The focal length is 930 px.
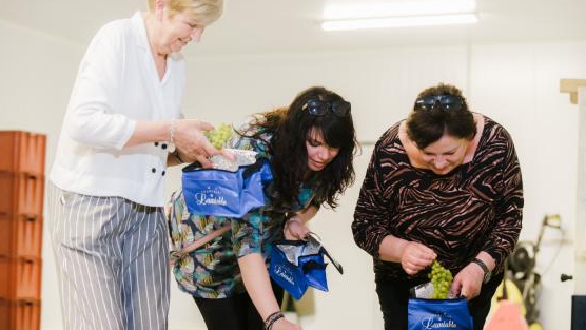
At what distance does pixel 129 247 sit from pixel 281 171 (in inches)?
18.3

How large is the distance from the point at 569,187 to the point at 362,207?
6.07 metres

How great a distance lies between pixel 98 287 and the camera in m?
2.31

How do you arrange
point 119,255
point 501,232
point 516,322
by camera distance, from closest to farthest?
point 119,255, point 501,232, point 516,322

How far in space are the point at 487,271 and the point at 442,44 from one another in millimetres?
6348

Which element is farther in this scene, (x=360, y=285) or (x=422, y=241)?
(x=360, y=285)

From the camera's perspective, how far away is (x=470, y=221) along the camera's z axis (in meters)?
2.93

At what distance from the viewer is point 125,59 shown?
2.36 metres

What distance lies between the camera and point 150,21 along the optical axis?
2447mm

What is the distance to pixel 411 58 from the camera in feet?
29.8

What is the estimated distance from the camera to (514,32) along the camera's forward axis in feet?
27.3

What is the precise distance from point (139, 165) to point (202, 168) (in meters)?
0.17

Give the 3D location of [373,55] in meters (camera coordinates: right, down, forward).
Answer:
(0.80, -1.08, 9.23)

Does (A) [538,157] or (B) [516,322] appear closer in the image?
(B) [516,322]

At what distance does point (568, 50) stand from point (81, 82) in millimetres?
7090

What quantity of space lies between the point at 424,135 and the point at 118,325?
1033 millimetres

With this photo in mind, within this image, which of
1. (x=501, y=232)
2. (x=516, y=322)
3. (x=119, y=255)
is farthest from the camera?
(x=516, y=322)

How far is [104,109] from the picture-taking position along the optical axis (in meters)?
2.29

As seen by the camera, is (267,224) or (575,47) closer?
(267,224)

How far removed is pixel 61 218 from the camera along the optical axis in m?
2.36

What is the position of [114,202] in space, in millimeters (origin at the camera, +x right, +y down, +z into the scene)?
(-455, 97, 2381)

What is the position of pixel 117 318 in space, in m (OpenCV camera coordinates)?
(-0.44, 0.39, 2.35)

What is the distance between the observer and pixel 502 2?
23.8 feet
